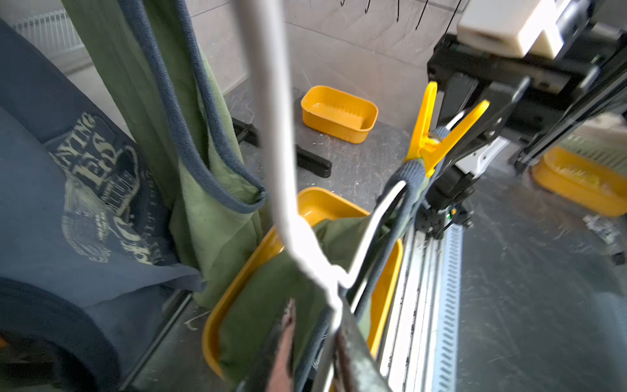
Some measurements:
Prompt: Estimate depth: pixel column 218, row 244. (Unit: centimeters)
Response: 27.4 centimetres

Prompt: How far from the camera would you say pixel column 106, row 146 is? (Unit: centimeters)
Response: 30.1 centimetres

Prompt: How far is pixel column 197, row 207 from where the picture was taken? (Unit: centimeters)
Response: 21.6 centimetres

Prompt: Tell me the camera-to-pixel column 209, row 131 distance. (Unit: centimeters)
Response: 18.6 centimetres

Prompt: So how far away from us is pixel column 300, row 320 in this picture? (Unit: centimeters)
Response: 24.5 centimetres

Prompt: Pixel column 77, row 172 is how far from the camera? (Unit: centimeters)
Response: 26.0 centimetres

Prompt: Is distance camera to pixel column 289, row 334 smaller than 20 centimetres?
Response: Yes

